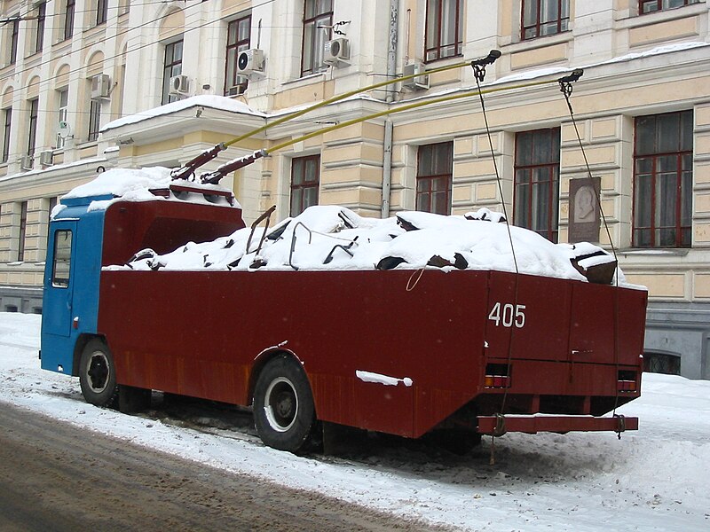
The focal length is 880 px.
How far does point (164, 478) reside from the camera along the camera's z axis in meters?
6.89

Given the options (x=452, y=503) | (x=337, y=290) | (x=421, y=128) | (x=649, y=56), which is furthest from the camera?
(x=421, y=128)

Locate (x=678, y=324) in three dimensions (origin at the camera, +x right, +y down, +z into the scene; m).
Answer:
(5.20, 0.93, 14.18)

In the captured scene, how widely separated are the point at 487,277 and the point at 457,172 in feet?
38.2

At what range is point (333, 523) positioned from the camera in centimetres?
579

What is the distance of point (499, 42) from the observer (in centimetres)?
1759

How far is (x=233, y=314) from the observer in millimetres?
8844

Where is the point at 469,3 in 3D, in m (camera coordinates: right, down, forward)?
(2.37, -5.43, 18.22)

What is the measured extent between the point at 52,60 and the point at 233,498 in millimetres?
30251

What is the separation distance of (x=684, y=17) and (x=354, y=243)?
9452 mm

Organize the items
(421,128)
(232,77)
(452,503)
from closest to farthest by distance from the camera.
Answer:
(452,503)
(421,128)
(232,77)

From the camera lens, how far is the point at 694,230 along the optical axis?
14258 millimetres

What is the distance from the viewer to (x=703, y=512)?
6625 mm

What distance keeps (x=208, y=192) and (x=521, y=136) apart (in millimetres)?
7781

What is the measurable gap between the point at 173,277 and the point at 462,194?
9312 millimetres

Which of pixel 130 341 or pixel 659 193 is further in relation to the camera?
pixel 659 193

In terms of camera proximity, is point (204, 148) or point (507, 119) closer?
point (507, 119)

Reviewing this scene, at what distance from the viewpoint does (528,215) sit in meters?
17.2

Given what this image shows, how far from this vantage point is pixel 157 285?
9914mm

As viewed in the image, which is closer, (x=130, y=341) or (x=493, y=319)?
(x=493, y=319)

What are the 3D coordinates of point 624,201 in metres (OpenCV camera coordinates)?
(4.66, -1.11, 15.27)

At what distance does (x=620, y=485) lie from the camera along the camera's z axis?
7.51 m

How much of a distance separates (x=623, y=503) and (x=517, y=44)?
12228mm
